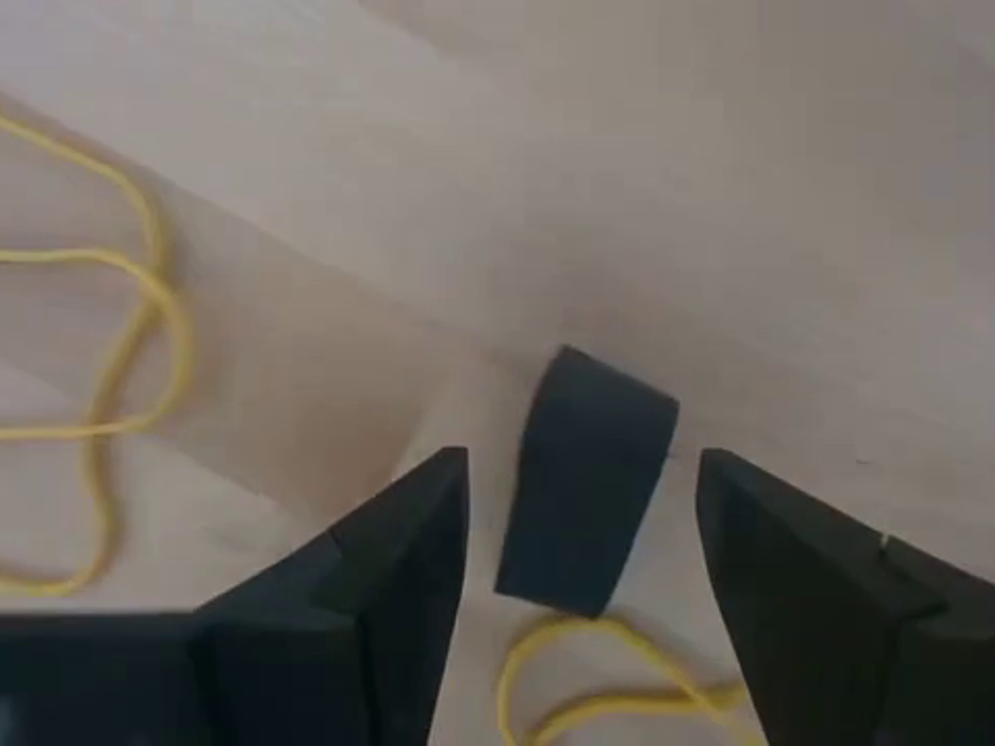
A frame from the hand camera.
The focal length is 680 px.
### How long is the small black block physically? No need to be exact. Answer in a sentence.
From one end to the other, the small black block is roughly 5 cm.

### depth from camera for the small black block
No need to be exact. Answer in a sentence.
The distance from the camera to the small black block is 13 cm.

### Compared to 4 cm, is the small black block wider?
no

